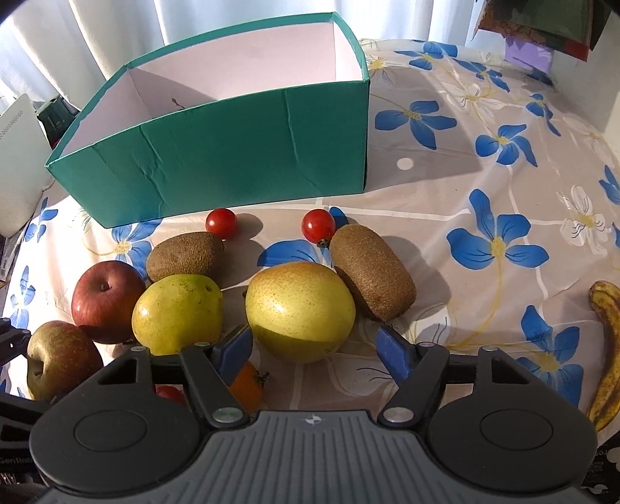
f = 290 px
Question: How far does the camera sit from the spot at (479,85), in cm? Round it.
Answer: Around 33cm

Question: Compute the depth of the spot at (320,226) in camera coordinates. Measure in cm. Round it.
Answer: Around 21cm

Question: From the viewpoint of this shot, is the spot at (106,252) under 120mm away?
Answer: Nope

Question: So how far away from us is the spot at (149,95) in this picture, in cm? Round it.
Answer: Around 31cm

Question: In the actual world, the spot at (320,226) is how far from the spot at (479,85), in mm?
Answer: Around 375mm

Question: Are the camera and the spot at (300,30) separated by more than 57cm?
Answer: Nope

